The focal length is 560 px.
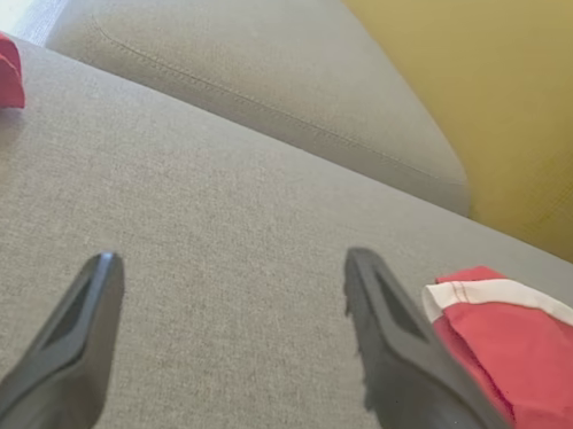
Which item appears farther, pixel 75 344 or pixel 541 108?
pixel 541 108

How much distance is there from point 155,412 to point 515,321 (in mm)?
179

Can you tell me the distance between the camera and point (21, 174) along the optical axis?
25.7 centimetres

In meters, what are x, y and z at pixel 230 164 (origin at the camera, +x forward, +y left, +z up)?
(0.372, 0.038, 0.033)

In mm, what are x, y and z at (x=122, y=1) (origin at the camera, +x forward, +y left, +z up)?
(620, 186, 242)

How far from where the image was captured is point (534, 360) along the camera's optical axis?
0.264 meters

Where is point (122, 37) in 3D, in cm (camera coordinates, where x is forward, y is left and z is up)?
(57.5, 17.2, 18.6)

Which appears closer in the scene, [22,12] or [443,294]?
[443,294]

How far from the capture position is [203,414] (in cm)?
20.9

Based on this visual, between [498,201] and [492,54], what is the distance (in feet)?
0.848

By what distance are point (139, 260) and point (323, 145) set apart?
0.432 m

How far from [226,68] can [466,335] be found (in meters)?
0.437

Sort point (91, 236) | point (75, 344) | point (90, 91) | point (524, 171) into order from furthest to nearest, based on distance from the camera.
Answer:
point (524, 171)
point (90, 91)
point (91, 236)
point (75, 344)

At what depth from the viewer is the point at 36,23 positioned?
49.91 inches

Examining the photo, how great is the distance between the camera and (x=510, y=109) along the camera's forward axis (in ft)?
2.685

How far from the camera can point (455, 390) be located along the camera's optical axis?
7.5cm

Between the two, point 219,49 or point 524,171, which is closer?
point 219,49

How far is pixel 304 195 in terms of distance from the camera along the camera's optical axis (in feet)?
1.271

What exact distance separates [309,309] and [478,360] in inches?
3.17

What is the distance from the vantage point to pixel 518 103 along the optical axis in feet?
2.663

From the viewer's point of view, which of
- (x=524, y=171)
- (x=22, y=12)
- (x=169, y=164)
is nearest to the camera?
(x=169, y=164)

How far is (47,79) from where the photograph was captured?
1.147 ft

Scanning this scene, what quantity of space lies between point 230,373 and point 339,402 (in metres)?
0.052
